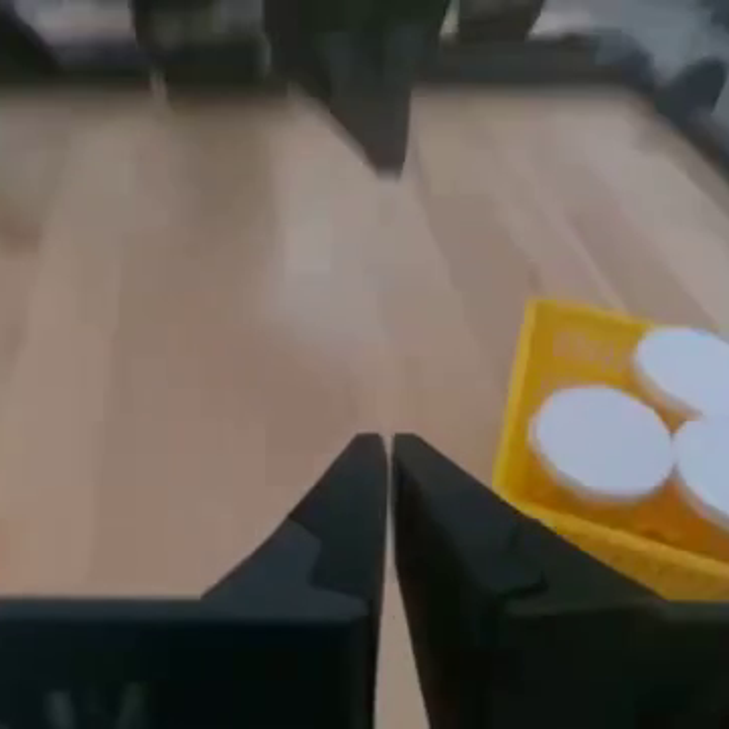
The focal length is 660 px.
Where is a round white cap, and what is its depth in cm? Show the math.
Location: (602, 442)
Endpoints: (533, 444), (669, 444)
Size in the image = 669 - 533 = 136 px
Real size ≈ 4.5 cm
Distance from the camera = focal length * real size / size in the image = 660 * 4.5 / 136 = 21.8 cm
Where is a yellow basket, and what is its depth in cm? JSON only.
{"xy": [580, 341], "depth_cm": 28.9}
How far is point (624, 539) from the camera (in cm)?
20.6
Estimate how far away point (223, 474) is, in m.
0.28
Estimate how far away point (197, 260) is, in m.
0.38
